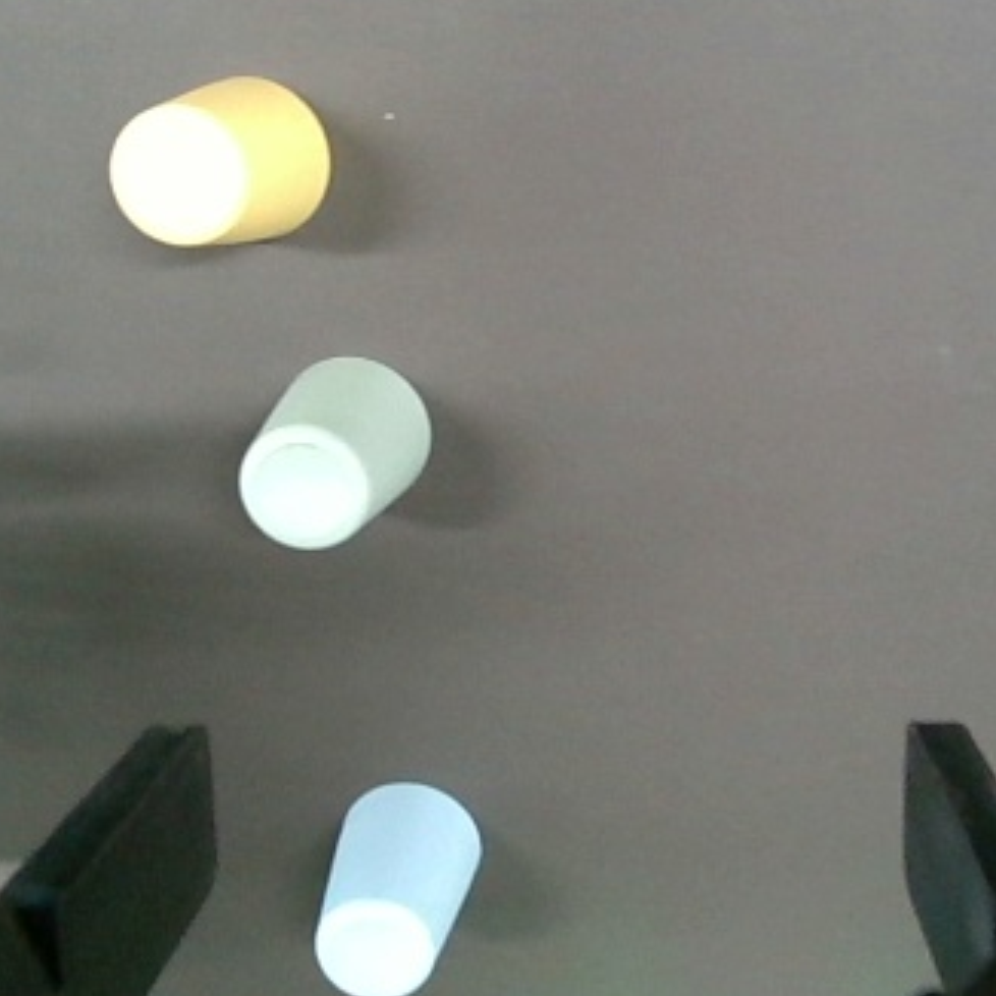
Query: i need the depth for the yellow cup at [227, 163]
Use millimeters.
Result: 474 mm
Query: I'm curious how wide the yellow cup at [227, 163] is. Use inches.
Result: 2.7 in
